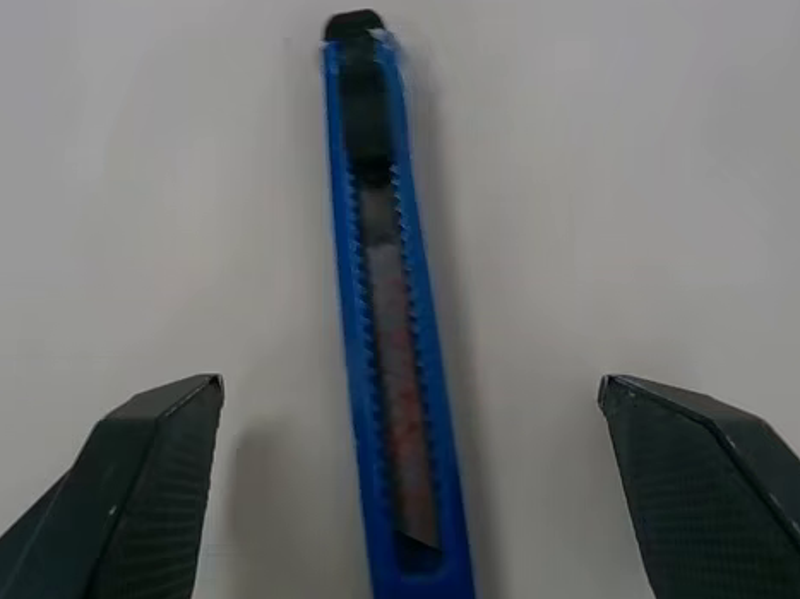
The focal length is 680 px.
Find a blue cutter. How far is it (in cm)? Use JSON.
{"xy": [413, 514], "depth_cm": 10.0}
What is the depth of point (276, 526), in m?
0.103
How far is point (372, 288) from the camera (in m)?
0.114
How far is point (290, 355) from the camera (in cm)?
11.3
